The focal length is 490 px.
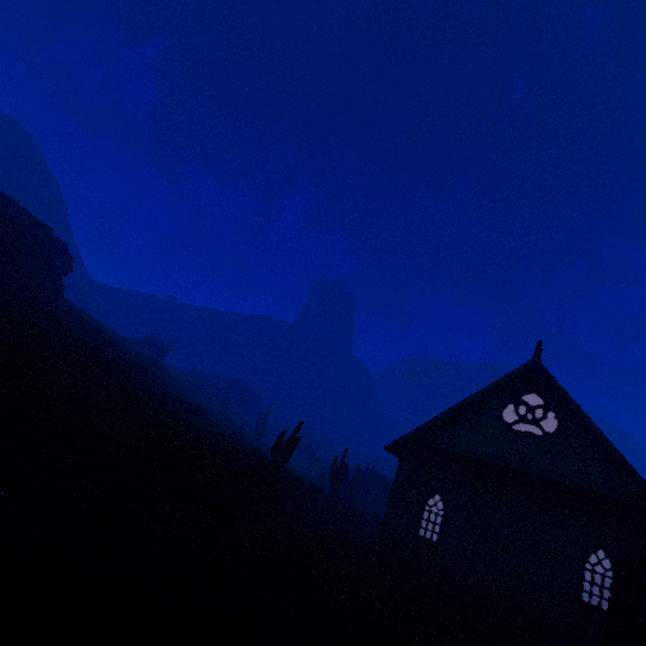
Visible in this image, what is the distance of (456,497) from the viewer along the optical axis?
70.8 feet

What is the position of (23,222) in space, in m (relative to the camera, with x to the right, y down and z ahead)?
(-24.91, -8.36, 38.07)

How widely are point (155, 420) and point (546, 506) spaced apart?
1576 centimetres

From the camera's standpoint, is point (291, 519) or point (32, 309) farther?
point (32, 309)

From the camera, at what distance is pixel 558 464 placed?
2033 cm

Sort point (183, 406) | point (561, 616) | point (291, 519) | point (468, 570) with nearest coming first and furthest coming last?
point (561, 616) < point (468, 570) < point (291, 519) < point (183, 406)

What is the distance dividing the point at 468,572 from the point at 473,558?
531mm

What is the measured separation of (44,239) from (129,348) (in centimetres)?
1800

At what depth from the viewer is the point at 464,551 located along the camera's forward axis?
812 inches

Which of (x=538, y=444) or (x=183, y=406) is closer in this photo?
(x=538, y=444)

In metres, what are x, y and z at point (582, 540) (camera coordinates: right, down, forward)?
(9.28, 7.76, 18.97)

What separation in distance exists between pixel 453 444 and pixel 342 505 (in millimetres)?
13434

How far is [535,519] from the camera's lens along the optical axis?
19943 millimetres

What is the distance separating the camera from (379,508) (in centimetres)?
4974

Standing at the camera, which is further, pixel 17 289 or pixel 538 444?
pixel 17 289

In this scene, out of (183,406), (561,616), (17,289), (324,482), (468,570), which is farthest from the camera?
(324,482)

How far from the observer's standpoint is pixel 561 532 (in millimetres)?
19367

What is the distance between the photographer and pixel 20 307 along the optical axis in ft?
83.4

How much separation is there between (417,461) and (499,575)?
17.1 feet

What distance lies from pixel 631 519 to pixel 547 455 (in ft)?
10.8

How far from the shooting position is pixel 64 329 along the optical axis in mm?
27159

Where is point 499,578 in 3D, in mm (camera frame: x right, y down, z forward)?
(6539, 9549, 19716)

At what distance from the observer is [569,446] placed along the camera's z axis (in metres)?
20.4
